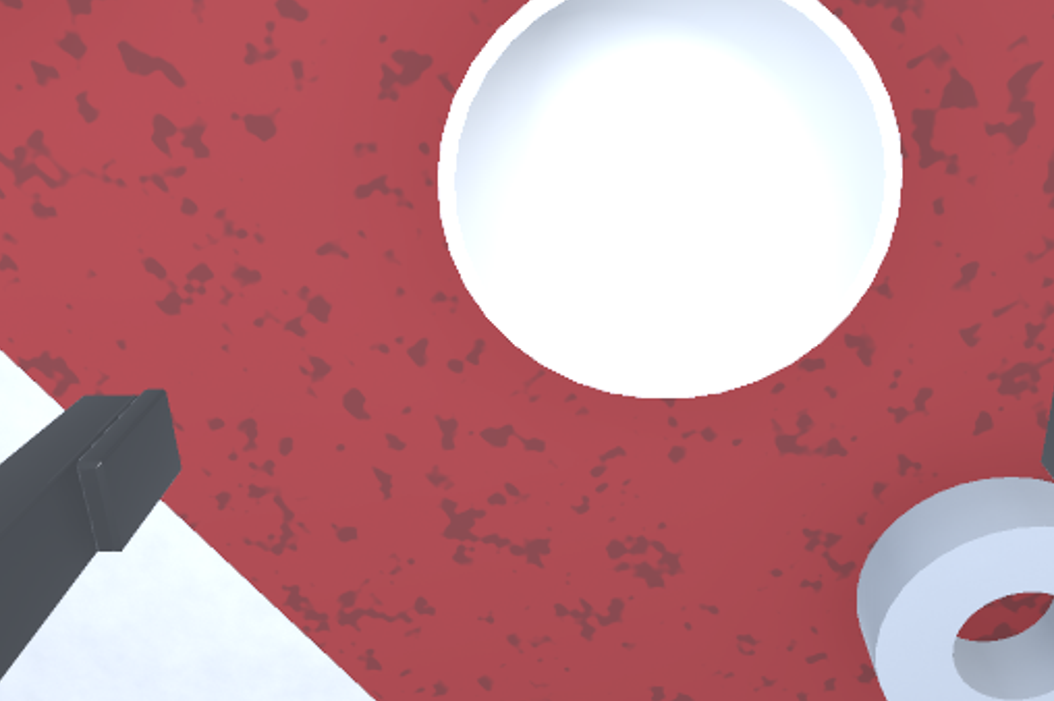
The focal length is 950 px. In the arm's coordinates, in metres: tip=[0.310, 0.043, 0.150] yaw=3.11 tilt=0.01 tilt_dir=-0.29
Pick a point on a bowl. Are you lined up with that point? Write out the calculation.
Bowl: at (669, 175)
Going straight down, the gripper lands at: (611, 167)
Gap right in the picture: about 0.012 m
Gap up in the picture: about -0.002 m
Picture right, in the arm's axes = (cos(yaw), sin(yaw)) = (cos(3.11), sin(3.11)) = (-1.000, 0.032)
Picture up, in the arm's axes = (-sin(yaw), cos(yaw)) = (-0.032, -1.000)
Move = gap right * picture right + gap up * picture up = 0.012 * (-1.000, 0.032) + (-0.002) * (-0.032, -1.000) = (-0.012, 0.002) m
Target = tip + move = (0.310, 0.043) + (-0.012, 0.002) = (0.298, 0.045) m
Distance to move = sqrt((-0.012)^2 + 0.002^2) = 0.012 m
Lined up (within 0.02 m)? 0.012 < 0.02, so yes
